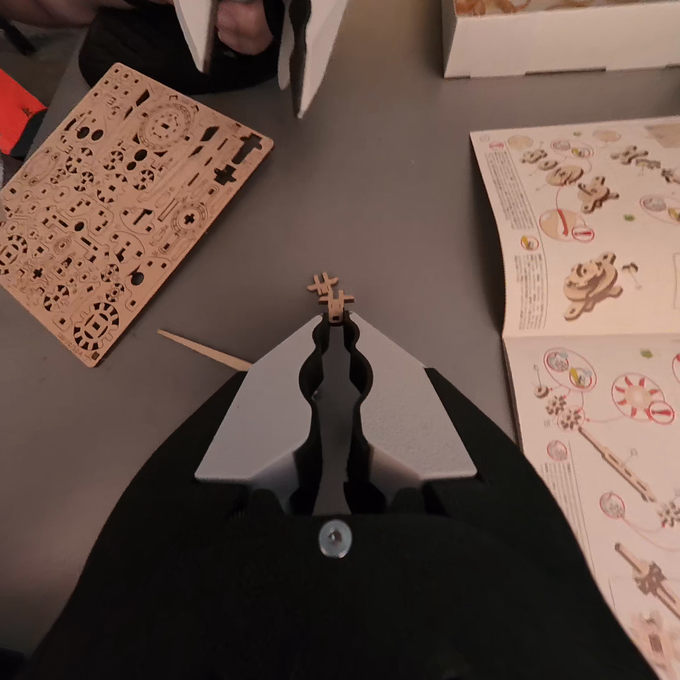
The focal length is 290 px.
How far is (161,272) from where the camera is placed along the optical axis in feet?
0.580

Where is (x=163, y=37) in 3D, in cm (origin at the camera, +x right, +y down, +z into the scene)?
(-14.3, -24.4, 23.0)

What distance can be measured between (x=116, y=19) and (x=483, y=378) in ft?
1.337

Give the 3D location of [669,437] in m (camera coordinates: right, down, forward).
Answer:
(0.151, 0.045, 0.131)

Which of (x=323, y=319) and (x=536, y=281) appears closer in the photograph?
(x=323, y=319)

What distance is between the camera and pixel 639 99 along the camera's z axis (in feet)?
0.632

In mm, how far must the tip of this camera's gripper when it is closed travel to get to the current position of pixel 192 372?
90

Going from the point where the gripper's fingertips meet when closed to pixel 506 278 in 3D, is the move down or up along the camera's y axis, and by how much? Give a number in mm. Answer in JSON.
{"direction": "up", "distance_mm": 19}

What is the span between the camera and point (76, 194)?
20.1cm

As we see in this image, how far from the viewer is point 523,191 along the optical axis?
6.56 inches

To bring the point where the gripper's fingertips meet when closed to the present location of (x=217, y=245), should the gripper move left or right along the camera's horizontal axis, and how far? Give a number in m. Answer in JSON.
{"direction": "left", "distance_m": 0.080}

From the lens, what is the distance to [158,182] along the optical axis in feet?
0.632

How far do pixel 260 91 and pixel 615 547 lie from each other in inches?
14.08

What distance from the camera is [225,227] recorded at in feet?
0.632

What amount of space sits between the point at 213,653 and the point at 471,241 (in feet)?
0.640

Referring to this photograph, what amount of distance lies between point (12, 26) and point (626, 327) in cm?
273.5

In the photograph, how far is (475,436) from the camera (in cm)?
7.3

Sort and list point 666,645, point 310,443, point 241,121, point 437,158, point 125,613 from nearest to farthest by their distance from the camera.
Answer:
point 125,613 < point 310,443 < point 666,645 < point 437,158 < point 241,121

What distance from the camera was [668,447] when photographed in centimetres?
13.0

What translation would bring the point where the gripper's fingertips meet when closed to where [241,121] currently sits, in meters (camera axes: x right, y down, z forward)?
(-0.075, -0.157, 0.069)

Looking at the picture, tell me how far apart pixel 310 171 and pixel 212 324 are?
126 mm

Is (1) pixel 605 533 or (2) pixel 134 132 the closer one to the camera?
(1) pixel 605 533

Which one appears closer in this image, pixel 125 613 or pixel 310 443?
pixel 125 613

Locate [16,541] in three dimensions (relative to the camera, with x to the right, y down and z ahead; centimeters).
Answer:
(-16.5, 10.2, 14.5)

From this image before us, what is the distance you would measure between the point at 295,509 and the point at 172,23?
0.373 meters

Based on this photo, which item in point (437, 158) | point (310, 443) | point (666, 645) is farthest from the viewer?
point (437, 158)

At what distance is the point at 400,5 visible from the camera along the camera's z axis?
0.247 meters
